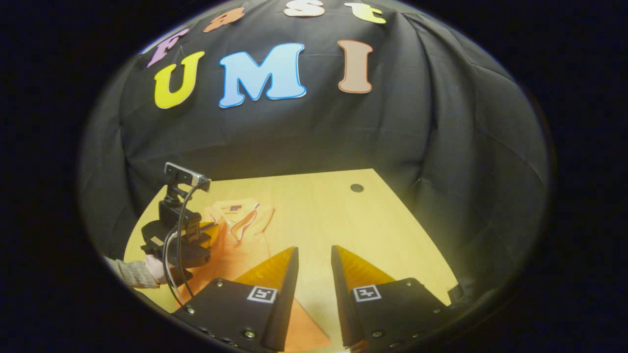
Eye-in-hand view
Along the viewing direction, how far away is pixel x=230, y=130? 552 mm
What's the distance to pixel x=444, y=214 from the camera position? 511 mm
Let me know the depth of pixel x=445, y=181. 513 mm
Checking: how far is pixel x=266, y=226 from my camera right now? 424 mm
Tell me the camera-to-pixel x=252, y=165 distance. 652 mm
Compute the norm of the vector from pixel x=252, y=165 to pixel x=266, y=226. 348 mm
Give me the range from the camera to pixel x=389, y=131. 610 mm
